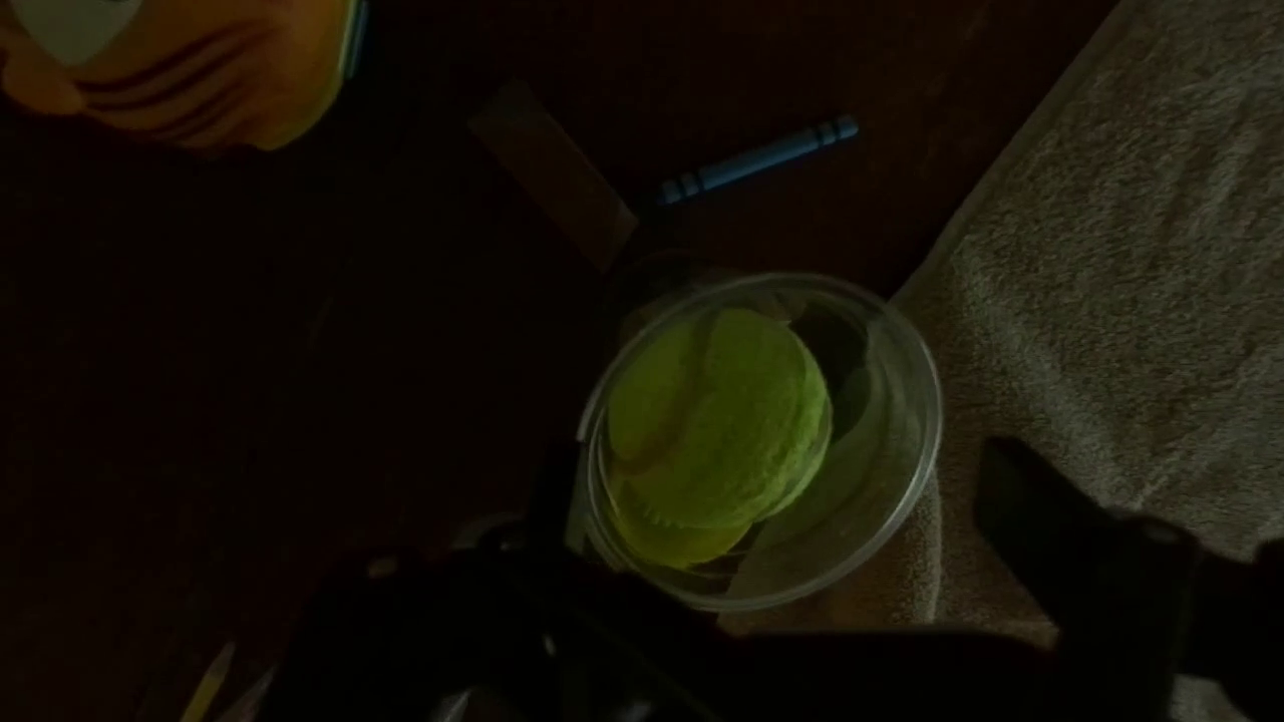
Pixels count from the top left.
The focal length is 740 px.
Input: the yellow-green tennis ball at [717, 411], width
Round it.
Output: 2 inches
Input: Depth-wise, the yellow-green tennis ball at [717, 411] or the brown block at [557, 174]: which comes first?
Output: the yellow-green tennis ball
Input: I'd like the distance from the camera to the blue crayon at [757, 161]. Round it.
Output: 10 inches
